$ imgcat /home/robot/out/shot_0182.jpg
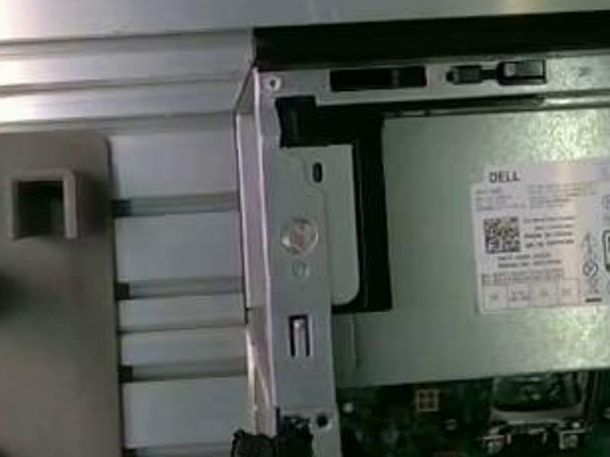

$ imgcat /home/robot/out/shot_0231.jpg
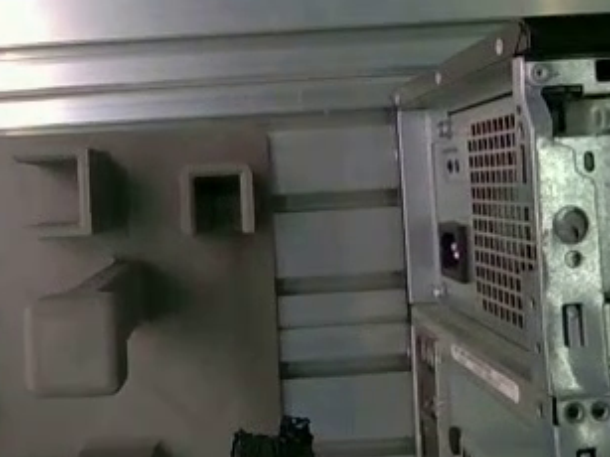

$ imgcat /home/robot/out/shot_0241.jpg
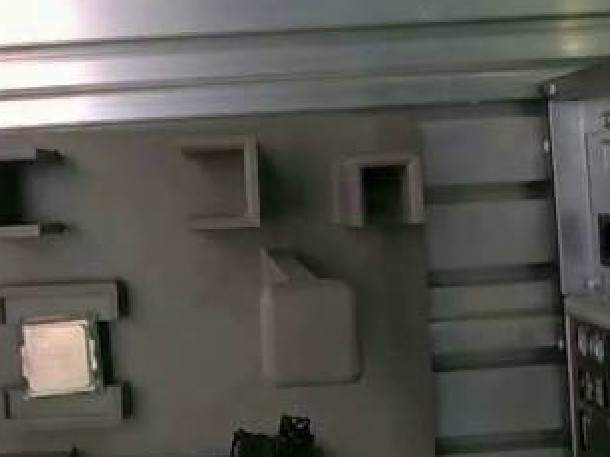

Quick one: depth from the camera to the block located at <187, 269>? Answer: 369 millimetres
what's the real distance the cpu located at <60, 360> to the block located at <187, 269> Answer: 71 millimetres
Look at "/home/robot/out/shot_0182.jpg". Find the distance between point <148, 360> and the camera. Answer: 380 millimetres
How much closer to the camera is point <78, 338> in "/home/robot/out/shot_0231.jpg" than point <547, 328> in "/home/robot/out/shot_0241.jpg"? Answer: 162 millimetres
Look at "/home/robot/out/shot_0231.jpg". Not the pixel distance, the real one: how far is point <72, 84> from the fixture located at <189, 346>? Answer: 138 millimetres
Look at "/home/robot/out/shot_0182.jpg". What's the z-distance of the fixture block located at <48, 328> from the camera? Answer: 369 millimetres
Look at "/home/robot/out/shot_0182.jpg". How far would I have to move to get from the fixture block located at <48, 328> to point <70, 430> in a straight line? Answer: 49 millimetres
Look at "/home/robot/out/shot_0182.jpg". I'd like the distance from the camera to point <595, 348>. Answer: 239 millimetres
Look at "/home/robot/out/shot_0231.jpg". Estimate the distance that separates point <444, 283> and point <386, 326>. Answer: 40 millimetres
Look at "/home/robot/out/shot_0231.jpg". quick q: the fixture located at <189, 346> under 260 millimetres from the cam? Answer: No
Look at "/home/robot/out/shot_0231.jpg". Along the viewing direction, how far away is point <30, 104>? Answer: 368 millimetres
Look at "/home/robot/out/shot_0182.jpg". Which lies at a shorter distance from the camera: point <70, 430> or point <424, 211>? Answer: Point <424, 211>
